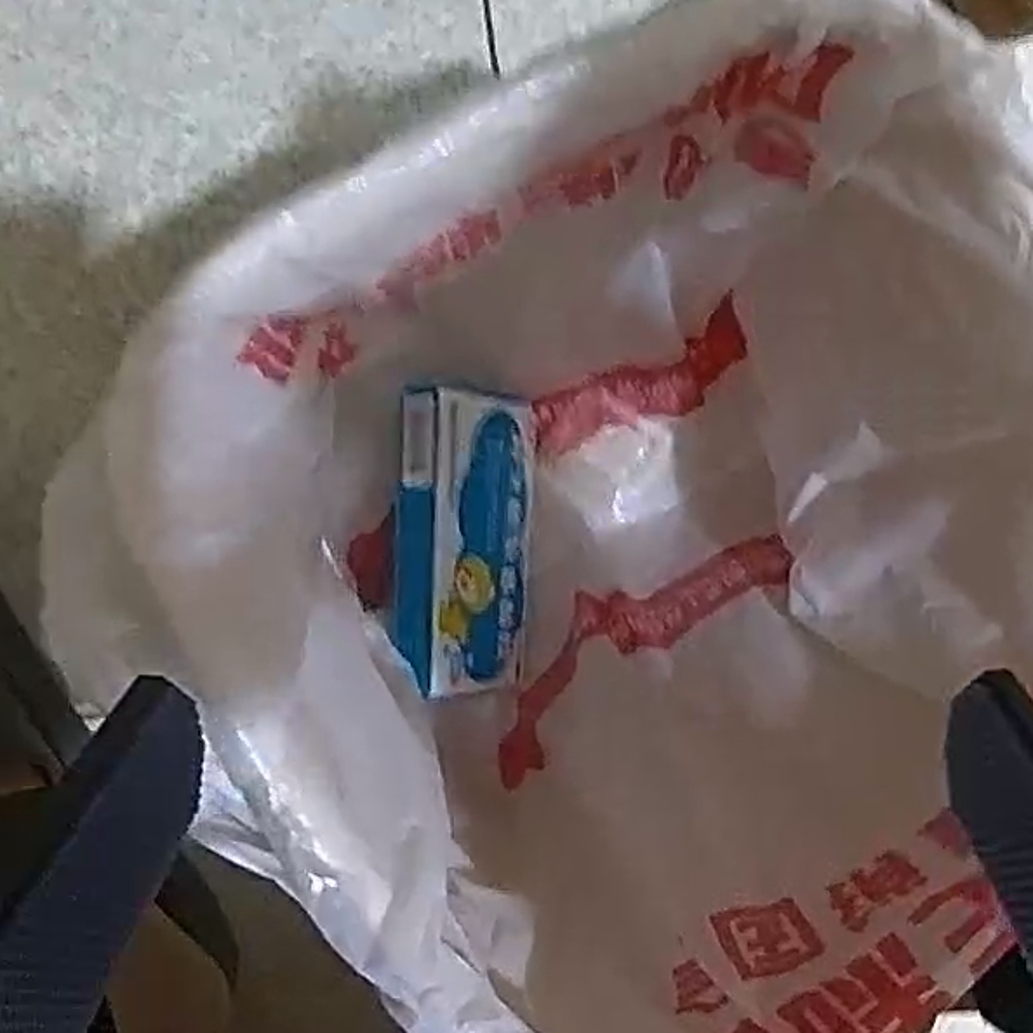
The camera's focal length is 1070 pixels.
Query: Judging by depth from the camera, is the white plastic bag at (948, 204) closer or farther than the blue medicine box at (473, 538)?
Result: Closer.
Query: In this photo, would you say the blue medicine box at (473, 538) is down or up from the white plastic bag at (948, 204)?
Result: Down.
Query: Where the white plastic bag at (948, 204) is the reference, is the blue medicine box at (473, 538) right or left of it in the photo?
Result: Left.
